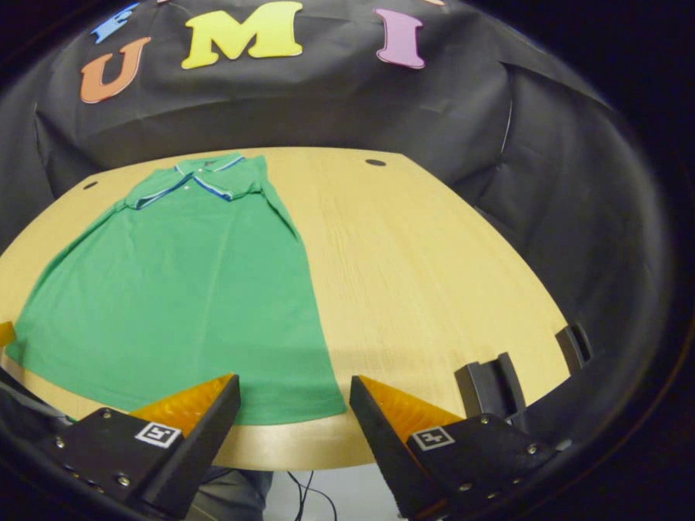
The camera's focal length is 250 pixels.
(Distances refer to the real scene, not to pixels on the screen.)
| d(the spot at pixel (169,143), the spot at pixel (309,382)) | 79.8cm |
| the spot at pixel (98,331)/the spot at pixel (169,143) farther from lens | the spot at pixel (169,143) |
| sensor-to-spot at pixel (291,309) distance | 21.3cm |
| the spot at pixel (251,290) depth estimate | 22.1cm |
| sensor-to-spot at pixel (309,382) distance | 16.3cm |
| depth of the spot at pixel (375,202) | 40.5cm |
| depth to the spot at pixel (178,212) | 30.7cm |
